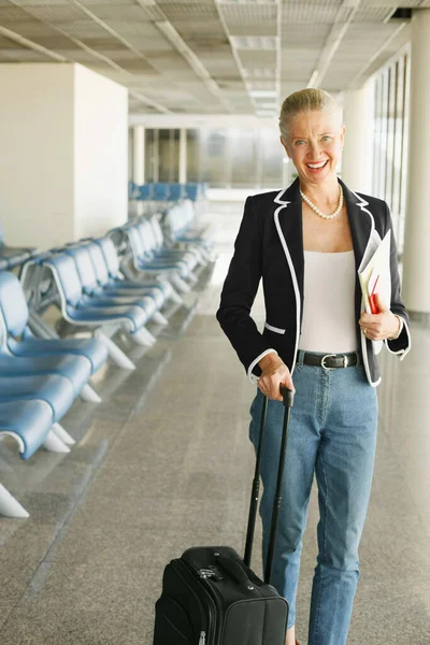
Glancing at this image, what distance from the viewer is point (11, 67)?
10.9m

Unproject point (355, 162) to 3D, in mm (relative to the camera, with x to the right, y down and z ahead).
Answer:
(2544, -2895, 16828)

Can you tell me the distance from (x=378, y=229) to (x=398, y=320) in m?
0.23

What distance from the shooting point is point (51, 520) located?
3682 mm

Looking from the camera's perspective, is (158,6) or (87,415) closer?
(87,415)

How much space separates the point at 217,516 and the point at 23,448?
87 cm

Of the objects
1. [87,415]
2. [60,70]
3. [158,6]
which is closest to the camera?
[87,415]

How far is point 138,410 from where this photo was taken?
5.43 meters

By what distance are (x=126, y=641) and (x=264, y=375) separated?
109 cm

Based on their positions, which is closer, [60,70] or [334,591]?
[334,591]

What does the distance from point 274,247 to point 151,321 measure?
6.27 metres

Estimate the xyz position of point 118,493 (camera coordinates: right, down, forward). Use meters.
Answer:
(-0.42, 0.74, 4.02)

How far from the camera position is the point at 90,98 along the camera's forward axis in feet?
38.9

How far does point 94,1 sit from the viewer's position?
733 centimetres

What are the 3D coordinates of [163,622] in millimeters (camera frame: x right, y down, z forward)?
(-118, 694, 2145)

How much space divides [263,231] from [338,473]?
24.4 inches

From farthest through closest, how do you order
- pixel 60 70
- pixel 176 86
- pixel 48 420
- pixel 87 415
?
pixel 176 86, pixel 60 70, pixel 87 415, pixel 48 420

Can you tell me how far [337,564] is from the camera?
7.62 ft

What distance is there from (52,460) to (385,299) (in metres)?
2.64

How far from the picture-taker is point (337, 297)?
221 centimetres

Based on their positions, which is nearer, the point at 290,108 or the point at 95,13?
the point at 290,108

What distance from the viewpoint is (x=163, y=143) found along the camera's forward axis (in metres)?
32.4

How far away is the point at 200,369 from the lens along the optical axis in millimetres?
6629
